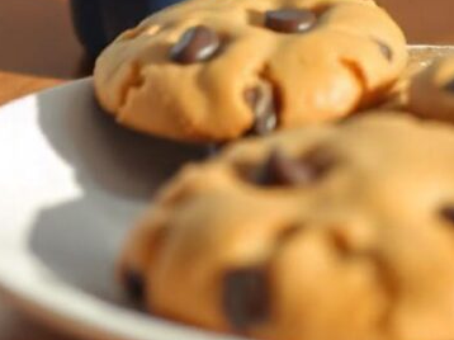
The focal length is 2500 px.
the chocolate chip near (246, 298), width
In centimeters, please. Return JSON.
=> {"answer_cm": 0.9}
Do you think the chocolate chip near (246, 298) or the chocolate chip cookie near (251, 62) is closer to the camera? Return JSON.
=> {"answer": "chocolate chip"}
Length of the straight line joining the chocolate chip near (246, 298) and the chocolate chip cookie near (251, 62) (centimeters)? Return JSON.
=> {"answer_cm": 10.5}
